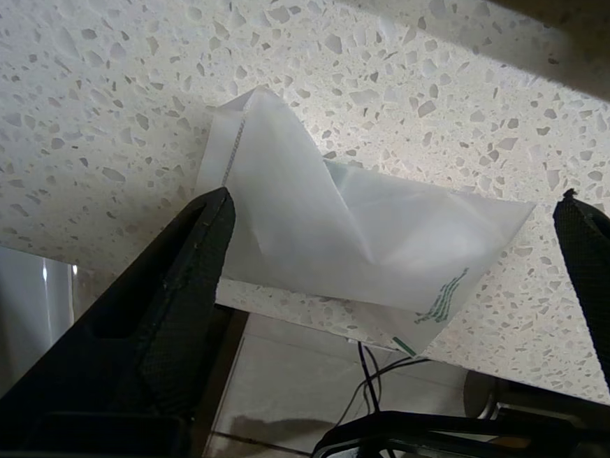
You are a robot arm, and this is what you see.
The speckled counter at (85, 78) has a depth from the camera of 13.8 centimeters.
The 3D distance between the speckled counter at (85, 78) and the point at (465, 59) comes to 10.8 centimeters.
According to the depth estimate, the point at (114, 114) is 14.3 centimeters from the camera.
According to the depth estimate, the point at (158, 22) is 12.7 centimeters from the camera.
